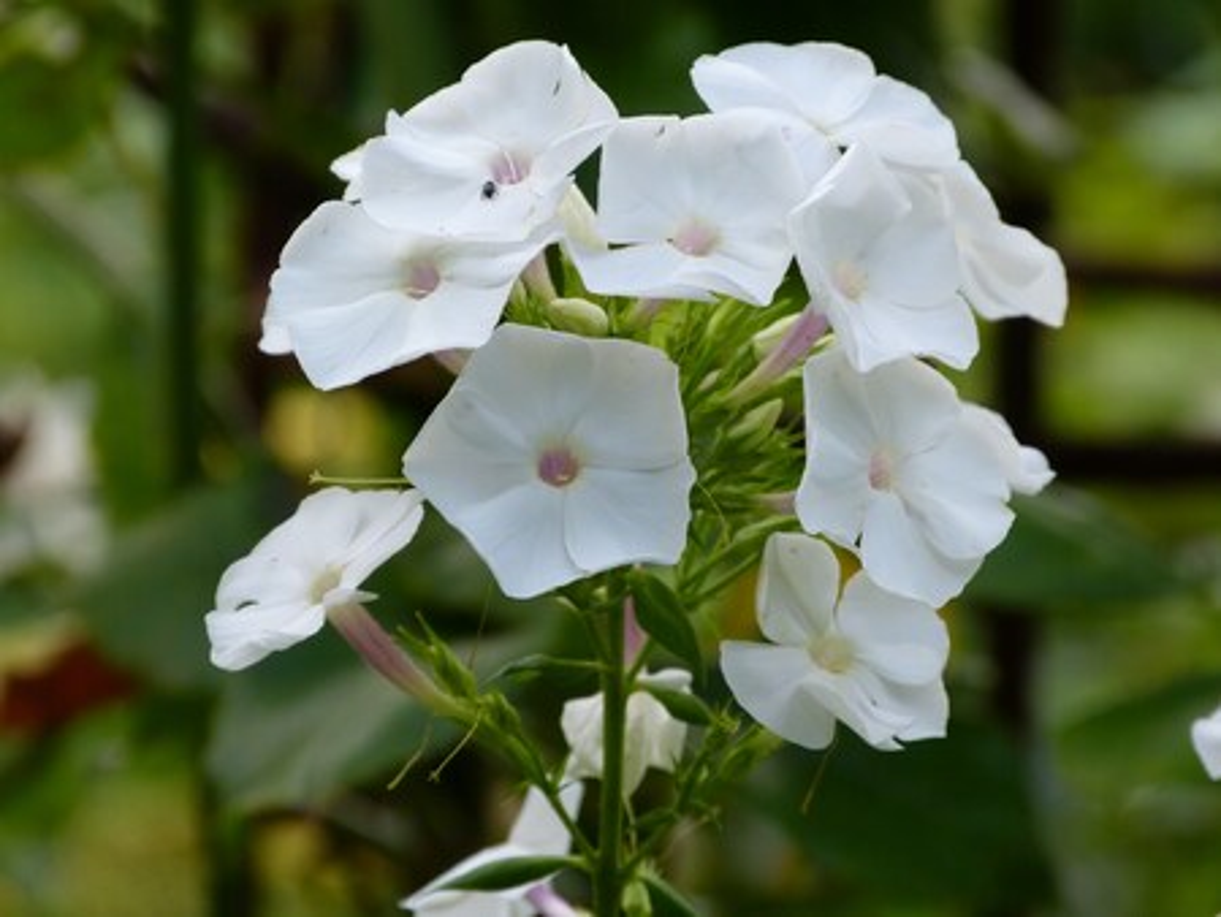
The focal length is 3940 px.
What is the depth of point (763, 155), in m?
0.38
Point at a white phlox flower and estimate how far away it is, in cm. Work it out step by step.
Position in the image: (383, 294)
Edges: (267, 310), (552, 237)
Span in pixels = sqrt((552 - 267)**2 + (310 - 237)**2) = 294 px
Actual span ~ 2.8 cm
Depth = focal length * actual span / span in pixels = 3940 * 2.8 / 294 = 37.5 cm
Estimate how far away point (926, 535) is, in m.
0.38
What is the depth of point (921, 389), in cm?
37.9
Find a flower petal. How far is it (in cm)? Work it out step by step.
Position in the image: (777, 690)
Edges: (728, 641), (828, 744)
Span in pixels = sqrt((828 - 728)**2 + (744 - 641)**2) = 144 px
Actual span ~ 1.4 cm
Depth = focal length * actual span / span in pixels = 3940 * 1.4 / 144 = 38.3 cm
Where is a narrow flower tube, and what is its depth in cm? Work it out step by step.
Position in the image: (383, 655)
Edges: (332, 609), (443, 709)
Span in pixels = sqrt((443 - 332)**2 + (709 - 609)**2) = 149 px
Actual span ~ 1.5 cm
Depth = focal length * actual span / span in pixels = 3940 * 1.5 / 149 = 39.7 cm
